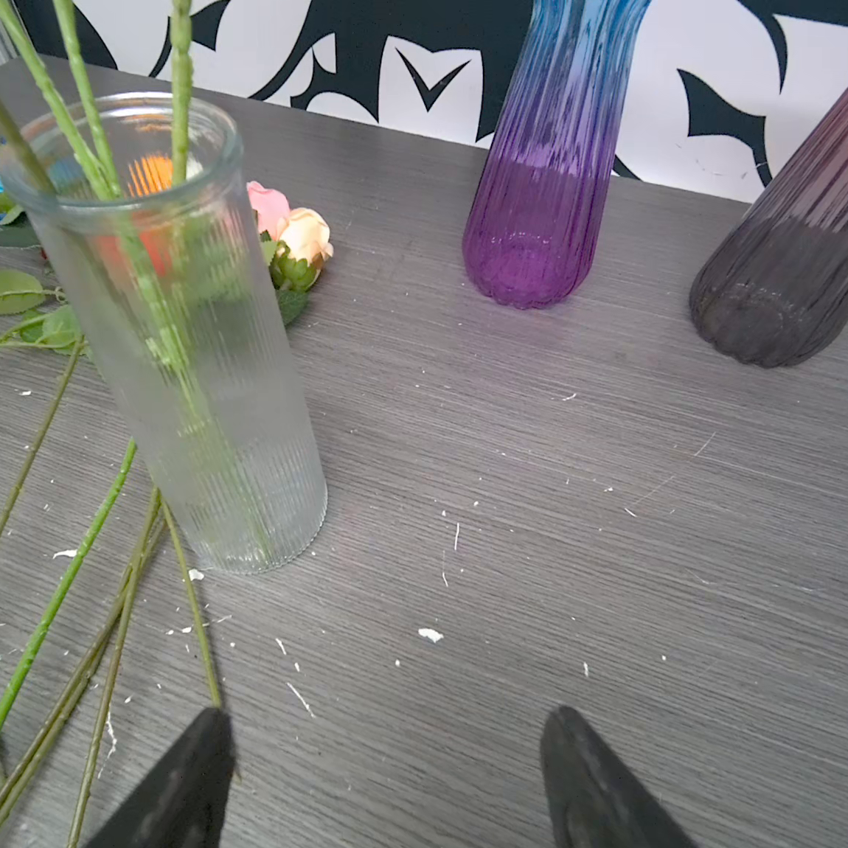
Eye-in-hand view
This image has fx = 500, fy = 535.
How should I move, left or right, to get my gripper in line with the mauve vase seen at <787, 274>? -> right
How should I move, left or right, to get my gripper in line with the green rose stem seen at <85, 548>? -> left
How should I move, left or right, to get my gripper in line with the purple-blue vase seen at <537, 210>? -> right
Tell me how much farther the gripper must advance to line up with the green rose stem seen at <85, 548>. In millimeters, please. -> approximately 161 mm
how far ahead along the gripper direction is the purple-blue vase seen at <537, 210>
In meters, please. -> approximately 0.320 m
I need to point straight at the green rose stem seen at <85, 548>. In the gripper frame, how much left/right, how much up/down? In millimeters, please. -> left by 165 mm and down by 81 mm
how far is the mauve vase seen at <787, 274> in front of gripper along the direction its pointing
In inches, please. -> approximately 10.9 in
